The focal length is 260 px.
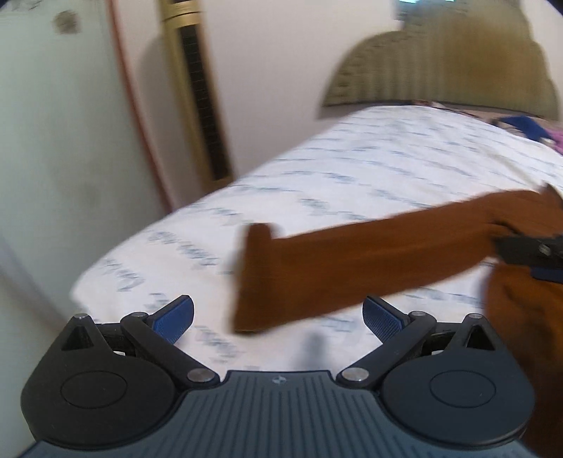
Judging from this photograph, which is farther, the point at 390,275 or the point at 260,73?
the point at 260,73

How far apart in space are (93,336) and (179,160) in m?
1.09

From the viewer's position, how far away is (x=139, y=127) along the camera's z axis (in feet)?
2.93

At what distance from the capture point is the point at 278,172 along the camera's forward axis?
408mm

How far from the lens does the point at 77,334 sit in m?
0.07

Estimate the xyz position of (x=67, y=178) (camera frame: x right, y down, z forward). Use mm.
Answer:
(-492, -131, 459)

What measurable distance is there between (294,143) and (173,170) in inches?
21.12

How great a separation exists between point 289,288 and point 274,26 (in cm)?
99.1

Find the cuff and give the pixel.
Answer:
[253,278]

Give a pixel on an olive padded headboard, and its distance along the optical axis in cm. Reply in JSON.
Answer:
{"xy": [439, 70], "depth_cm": 87.1}

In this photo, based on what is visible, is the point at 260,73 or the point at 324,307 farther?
the point at 260,73

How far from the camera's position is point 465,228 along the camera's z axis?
0.852ft

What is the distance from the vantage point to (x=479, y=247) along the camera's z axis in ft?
0.75

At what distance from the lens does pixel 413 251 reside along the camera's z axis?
0.782ft

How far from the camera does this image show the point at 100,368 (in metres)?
0.05

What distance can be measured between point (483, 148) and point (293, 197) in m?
0.47

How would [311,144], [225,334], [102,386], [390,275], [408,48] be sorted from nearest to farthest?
[102,386] → [225,334] → [390,275] → [311,144] → [408,48]

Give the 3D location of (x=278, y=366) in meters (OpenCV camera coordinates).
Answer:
(0.000, 0.101, 0.183)

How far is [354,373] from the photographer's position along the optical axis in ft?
0.20
